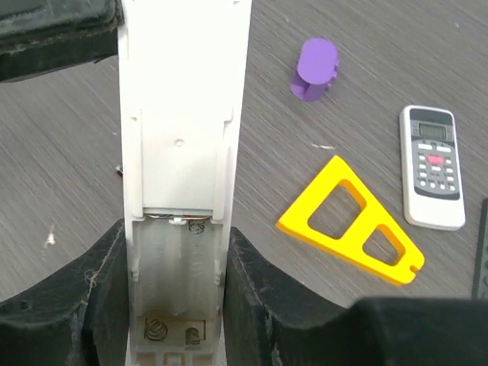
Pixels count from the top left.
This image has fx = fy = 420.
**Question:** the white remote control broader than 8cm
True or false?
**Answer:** false

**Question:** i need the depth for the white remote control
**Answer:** It's roughly 41.7cm from the lens.

